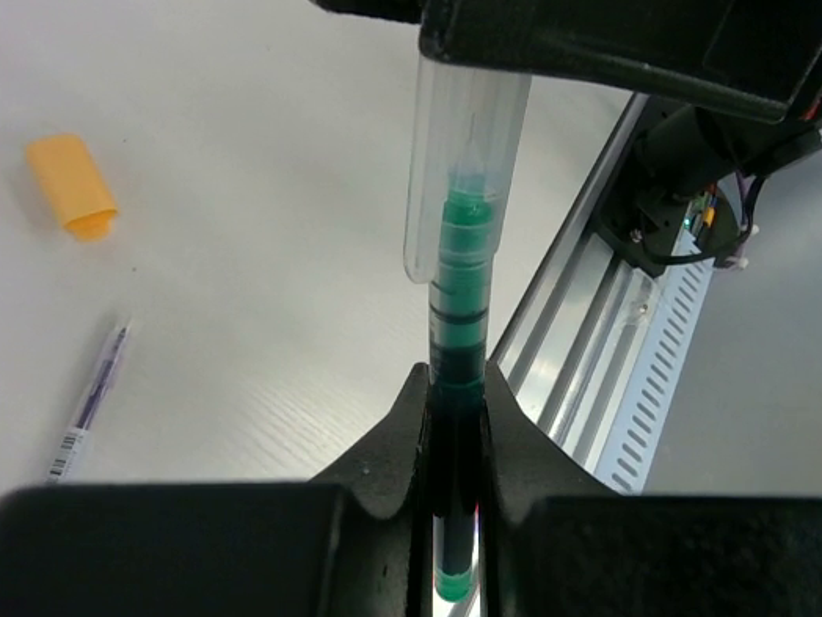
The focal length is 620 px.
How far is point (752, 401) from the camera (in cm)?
47.3
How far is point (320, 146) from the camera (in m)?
0.348
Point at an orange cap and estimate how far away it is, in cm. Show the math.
Location: (82, 201)
Edges: (48, 137), (100, 238)
Size in the image = √((100 − 48)² + (238 − 137)²) = 114 px
Real size ≈ 4.7 cm
Distance = focal length × real size ÷ size in the image = 620 × 4.7 ÷ 114 = 25.6 cm
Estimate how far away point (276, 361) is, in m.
0.299
